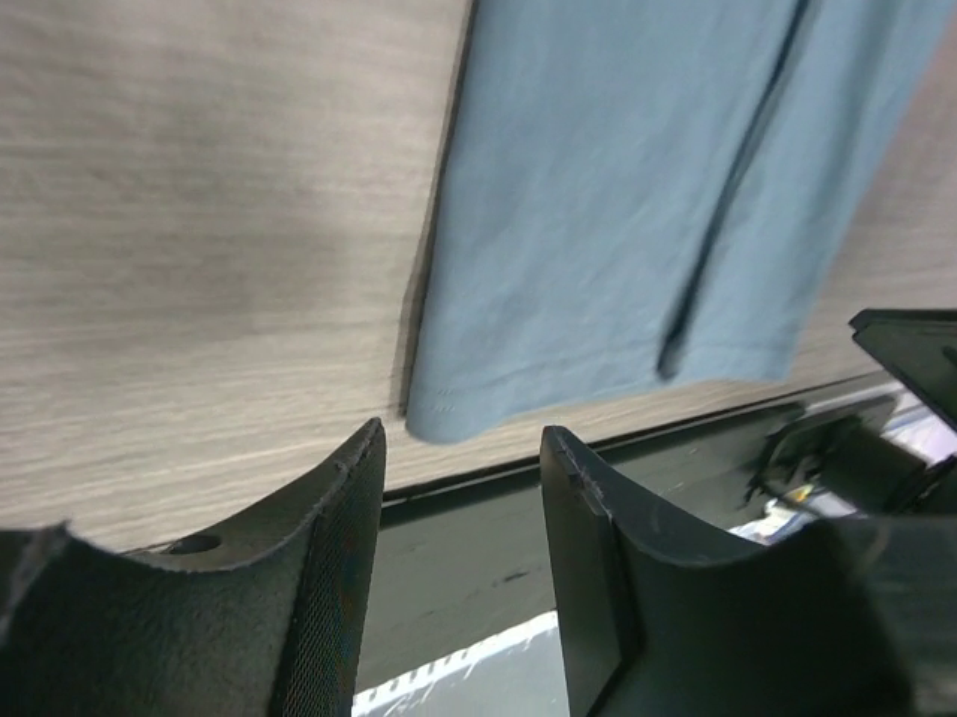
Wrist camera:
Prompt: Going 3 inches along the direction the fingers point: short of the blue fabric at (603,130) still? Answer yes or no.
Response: Yes

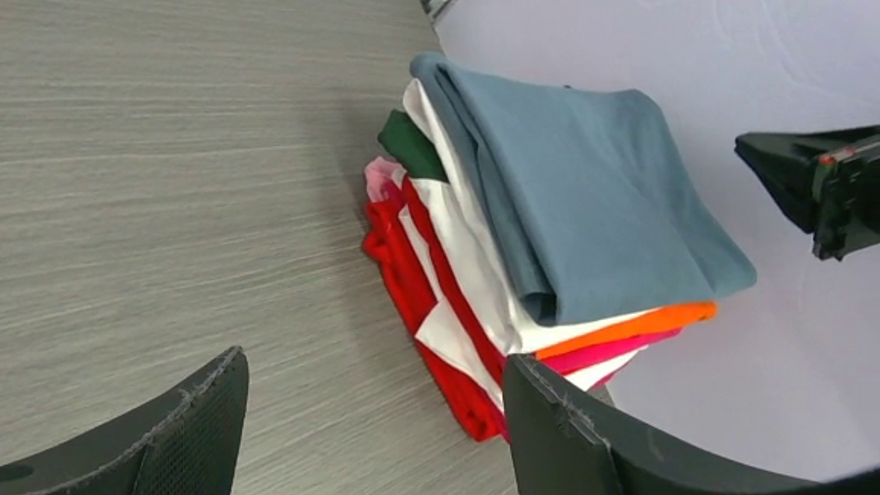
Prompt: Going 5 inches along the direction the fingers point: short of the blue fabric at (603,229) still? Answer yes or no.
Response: Yes

